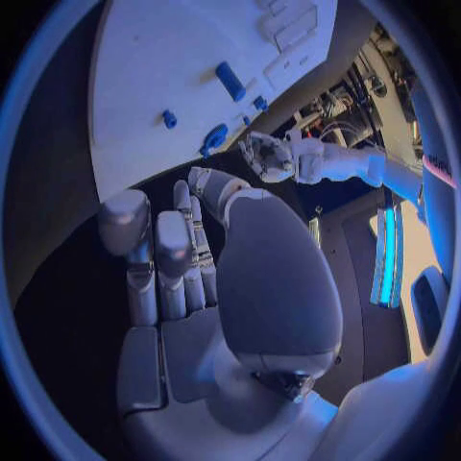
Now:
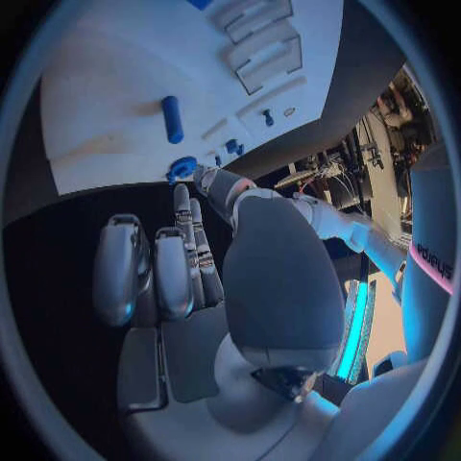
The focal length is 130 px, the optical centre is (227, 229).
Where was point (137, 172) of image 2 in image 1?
[176, 153]
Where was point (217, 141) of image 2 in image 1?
[247, 101]
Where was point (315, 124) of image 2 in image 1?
[322, 66]
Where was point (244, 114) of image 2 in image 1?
[269, 71]
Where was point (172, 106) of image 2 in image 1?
[227, 69]
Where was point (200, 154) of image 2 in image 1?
[230, 119]
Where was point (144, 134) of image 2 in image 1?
[191, 106]
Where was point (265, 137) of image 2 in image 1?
[283, 88]
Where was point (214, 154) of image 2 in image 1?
[242, 116]
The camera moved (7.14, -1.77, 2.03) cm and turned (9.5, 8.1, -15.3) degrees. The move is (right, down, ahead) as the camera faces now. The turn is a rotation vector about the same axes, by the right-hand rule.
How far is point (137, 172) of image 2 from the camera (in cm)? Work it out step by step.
Match in image 1: (176, 153)
Lens distortion: too large to triangulate
Estimated depth ≈ 20.4 cm
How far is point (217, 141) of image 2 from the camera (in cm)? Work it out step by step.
Match in image 1: (247, 101)
Lens distortion: too large to triangulate
Estimated depth ≈ 22.5 cm
